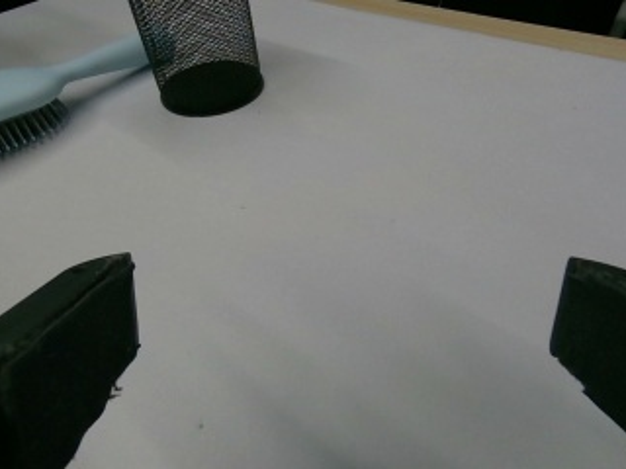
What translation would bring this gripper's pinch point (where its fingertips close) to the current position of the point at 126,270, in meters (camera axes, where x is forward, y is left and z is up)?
(-0.031, 0.042, -0.001)

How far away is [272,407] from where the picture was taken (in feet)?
0.53

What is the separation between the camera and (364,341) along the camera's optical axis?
0.18 meters

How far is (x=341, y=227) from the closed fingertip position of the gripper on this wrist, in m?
0.11

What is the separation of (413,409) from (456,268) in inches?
2.80

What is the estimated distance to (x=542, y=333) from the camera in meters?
0.17

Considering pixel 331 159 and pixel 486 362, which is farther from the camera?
pixel 331 159

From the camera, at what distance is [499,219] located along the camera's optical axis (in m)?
0.22

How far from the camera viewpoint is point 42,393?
0.06 metres

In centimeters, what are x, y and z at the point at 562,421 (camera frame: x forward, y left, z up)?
(14.9, -8.7, -6.5)

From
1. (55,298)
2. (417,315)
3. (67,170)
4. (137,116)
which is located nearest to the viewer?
(55,298)

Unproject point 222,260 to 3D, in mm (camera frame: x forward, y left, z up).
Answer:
(215, 46, -13)

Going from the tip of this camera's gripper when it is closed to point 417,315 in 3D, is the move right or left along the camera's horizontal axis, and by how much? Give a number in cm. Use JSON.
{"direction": "right", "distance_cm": 3.9}

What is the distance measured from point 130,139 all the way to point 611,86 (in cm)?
34.0

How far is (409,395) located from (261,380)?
0.06 metres

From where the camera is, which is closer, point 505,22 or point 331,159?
point 331,159

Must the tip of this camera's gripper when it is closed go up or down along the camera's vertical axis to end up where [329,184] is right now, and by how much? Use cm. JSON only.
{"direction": "up", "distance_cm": 3.6}

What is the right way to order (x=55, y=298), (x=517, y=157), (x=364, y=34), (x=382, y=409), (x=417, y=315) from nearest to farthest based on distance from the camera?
(x=55, y=298), (x=382, y=409), (x=417, y=315), (x=517, y=157), (x=364, y=34)

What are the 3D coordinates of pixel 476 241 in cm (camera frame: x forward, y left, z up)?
(21.0, -8.0, -0.3)

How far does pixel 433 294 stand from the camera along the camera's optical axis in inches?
7.50

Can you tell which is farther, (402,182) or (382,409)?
(402,182)

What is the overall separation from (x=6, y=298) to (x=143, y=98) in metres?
0.20

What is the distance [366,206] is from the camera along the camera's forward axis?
233 millimetres

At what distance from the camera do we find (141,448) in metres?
0.15

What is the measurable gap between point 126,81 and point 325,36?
7.29 inches

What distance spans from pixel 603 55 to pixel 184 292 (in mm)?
400

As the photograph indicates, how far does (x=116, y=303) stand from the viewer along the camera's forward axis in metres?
0.08
